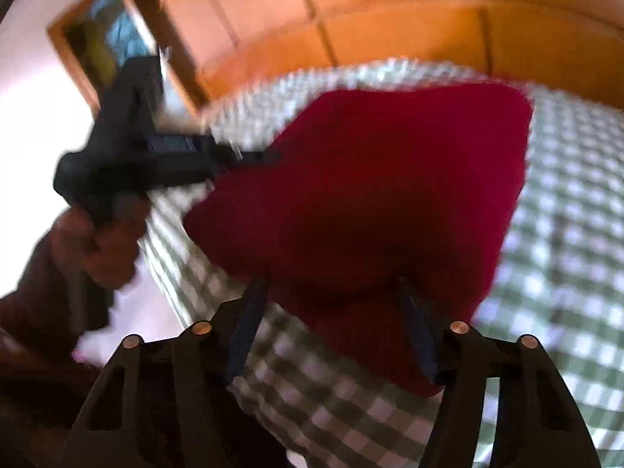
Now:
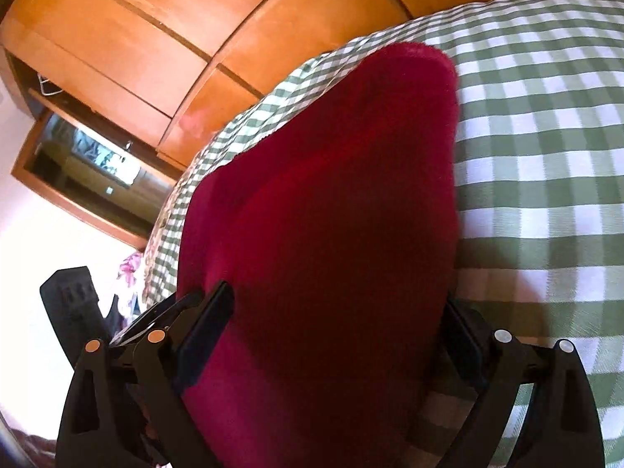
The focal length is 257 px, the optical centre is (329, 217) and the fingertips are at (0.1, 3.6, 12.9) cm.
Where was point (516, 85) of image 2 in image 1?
[551, 169]
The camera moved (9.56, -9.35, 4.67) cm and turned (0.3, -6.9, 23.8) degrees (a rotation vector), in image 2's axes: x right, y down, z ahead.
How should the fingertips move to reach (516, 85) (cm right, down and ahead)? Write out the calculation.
Same point in image 1: (551, 169)
Lens distortion: too large to triangulate
Depth: about 11.2 cm
Right of the camera: about 11.6 cm
Down from the camera: about -8.2 cm
From the fingertips = (right, down, depth) - fingertips = (11.6, -8.2, 11.2) - (0.1, 3.6, 12.9) = (11.5, -11.8, -1.7) cm
Between the fingers? no
